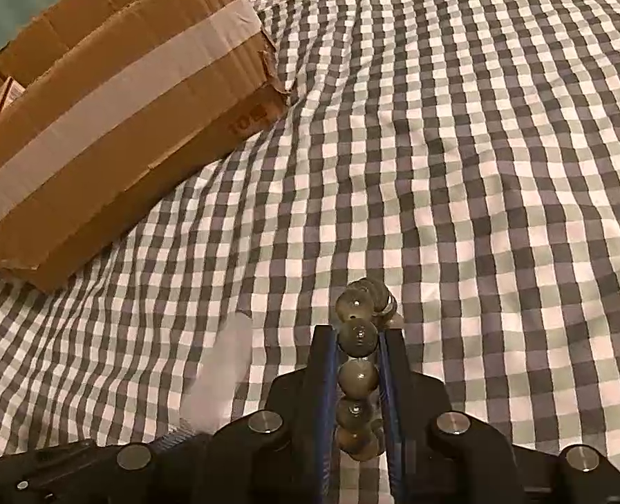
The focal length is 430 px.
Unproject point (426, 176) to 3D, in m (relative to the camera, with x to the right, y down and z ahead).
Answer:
(0.064, -0.041, 0.225)

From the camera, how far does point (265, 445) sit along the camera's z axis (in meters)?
0.074

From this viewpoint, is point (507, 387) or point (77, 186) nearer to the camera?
point (507, 387)

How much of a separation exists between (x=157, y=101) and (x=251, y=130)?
0.283 ft

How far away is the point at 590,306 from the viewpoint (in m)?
0.153

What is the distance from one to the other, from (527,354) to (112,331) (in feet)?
0.875

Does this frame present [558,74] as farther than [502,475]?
Yes

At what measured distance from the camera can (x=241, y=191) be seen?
0.291 metres

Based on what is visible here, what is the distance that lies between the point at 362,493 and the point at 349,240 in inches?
5.13

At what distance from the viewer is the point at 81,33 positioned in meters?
0.362

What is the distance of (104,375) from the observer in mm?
265

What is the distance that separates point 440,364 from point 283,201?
0.140 m

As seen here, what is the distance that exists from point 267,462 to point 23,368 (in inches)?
12.30

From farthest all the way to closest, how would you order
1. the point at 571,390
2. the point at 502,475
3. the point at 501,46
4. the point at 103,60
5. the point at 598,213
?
the point at 501,46 > the point at 103,60 > the point at 598,213 > the point at 571,390 > the point at 502,475

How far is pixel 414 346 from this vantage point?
18.7 centimetres

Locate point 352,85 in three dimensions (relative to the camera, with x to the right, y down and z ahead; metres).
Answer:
(0.029, -0.122, 0.293)

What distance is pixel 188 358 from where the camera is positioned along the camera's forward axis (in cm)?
24.3

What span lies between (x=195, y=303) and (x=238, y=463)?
0.663 feet

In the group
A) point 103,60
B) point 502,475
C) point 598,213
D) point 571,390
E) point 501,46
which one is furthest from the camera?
point 501,46

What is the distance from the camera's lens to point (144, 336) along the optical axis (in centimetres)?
27.0

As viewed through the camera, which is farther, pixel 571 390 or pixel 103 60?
pixel 103 60

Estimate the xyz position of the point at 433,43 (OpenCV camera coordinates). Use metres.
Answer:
(0.089, -0.155, 0.279)

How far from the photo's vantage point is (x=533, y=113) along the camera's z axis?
0.704 feet
